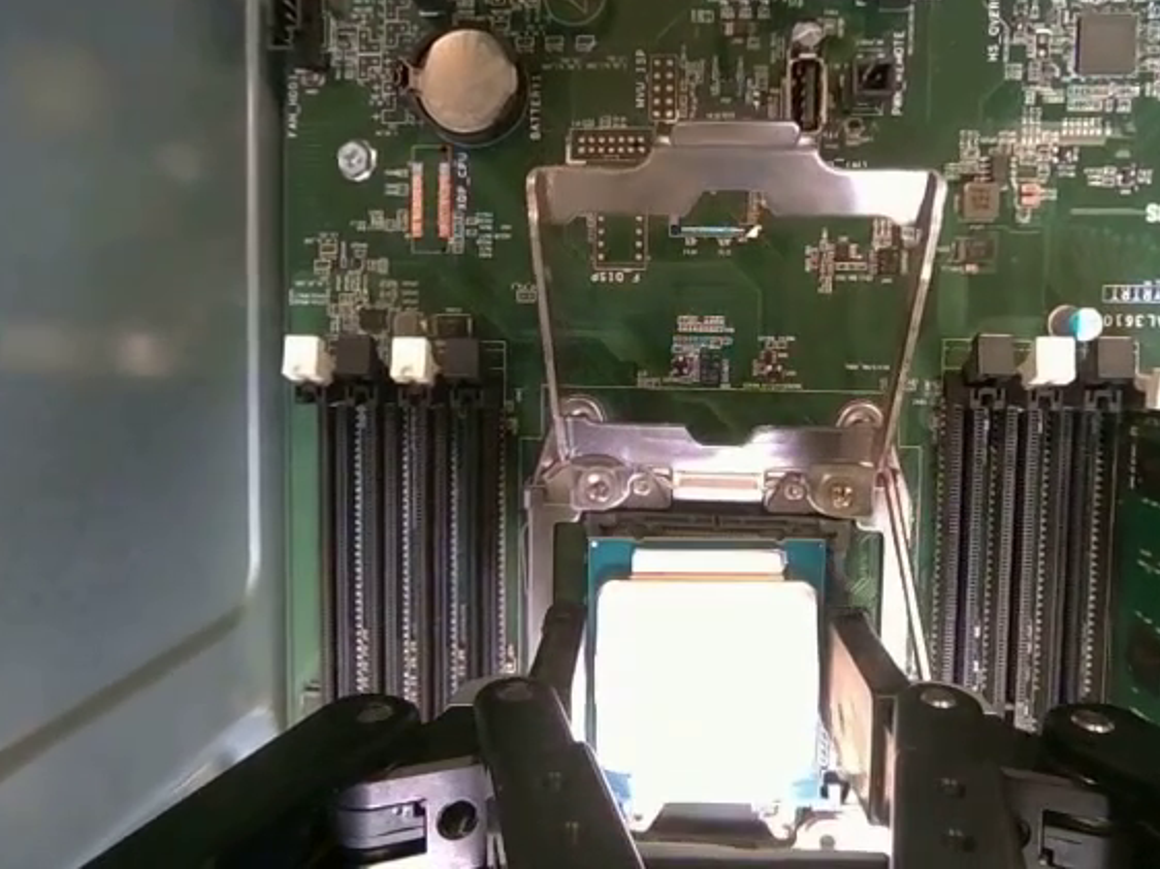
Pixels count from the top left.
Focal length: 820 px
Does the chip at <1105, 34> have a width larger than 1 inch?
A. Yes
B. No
B.
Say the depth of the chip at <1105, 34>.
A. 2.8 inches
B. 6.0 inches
B.
